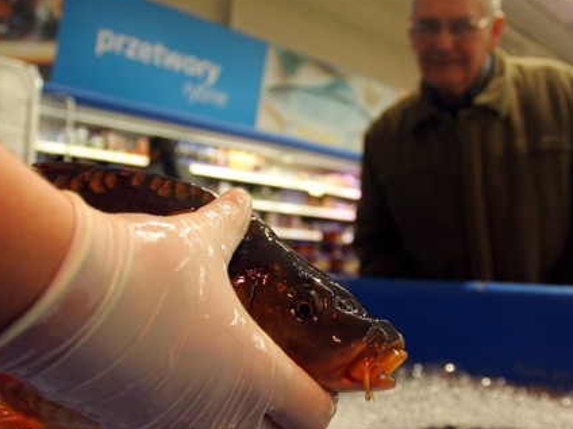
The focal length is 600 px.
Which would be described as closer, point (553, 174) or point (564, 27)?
point (553, 174)

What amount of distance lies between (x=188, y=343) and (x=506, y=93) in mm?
1853

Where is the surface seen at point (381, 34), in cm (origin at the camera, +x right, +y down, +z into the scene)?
(139, -263, 872)

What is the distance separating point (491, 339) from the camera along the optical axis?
1.75 metres

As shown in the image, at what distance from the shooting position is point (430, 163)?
2.24 m

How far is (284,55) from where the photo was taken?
648 cm

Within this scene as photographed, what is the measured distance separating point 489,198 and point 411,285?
0.55 meters

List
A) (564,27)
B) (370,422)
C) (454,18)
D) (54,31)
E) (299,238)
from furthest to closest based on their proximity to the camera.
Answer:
(564,27)
(299,238)
(54,31)
(454,18)
(370,422)

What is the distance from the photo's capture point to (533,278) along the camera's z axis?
83.8 inches

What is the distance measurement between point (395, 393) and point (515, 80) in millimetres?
1268

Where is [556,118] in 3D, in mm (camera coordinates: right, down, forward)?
(975, -349, 2137)

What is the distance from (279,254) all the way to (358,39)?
8.08 m

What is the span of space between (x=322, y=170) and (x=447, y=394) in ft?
17.3

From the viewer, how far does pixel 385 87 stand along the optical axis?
7613mm

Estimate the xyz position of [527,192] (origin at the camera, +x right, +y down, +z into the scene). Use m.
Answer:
(0.86, -0.08, 2.11)

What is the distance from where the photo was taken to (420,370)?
6.04ft

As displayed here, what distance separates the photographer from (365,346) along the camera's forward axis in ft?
2.57

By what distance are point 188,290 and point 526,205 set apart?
1737mm

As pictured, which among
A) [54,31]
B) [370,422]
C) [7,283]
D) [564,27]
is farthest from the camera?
[564,27]

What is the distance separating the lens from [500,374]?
68.7 inches

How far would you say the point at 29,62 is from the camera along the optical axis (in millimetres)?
4695

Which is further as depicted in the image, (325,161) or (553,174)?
(325,161)

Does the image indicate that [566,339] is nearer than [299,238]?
Yes
